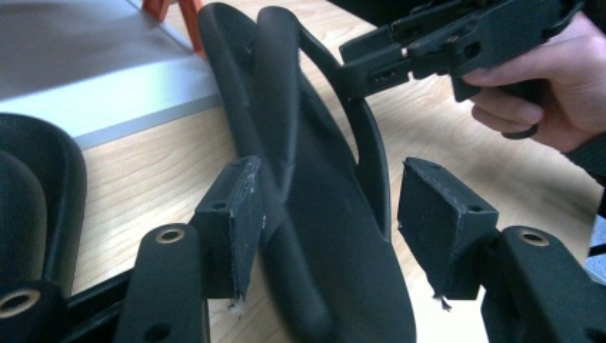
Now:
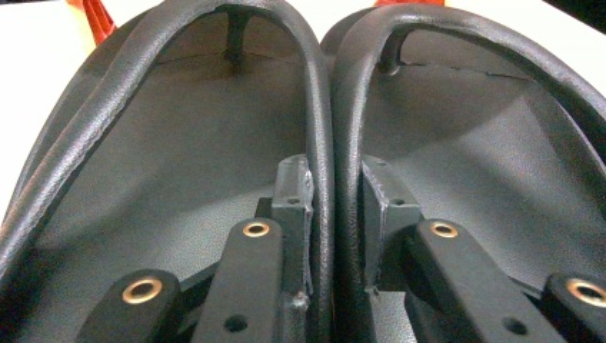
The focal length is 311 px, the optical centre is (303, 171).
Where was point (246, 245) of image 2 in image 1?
on the gripper
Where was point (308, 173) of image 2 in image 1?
moved
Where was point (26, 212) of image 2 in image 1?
out of view
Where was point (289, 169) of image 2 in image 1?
moved
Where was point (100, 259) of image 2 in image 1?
out of view
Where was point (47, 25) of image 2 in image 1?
out of view
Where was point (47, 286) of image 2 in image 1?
out of view
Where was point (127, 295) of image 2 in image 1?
on the gripper
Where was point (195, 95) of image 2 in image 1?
out of view
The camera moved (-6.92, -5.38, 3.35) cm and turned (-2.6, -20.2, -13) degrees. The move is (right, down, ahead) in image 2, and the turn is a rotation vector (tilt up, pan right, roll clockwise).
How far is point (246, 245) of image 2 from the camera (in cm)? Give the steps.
In image 1: it moves with the camera, so can't triangulate
Depth by eye ≈ 6.7 cm
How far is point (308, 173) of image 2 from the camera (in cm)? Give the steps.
In image 1: it moved, so can't triangulate
Depth by eye ≈ 9.5 cm
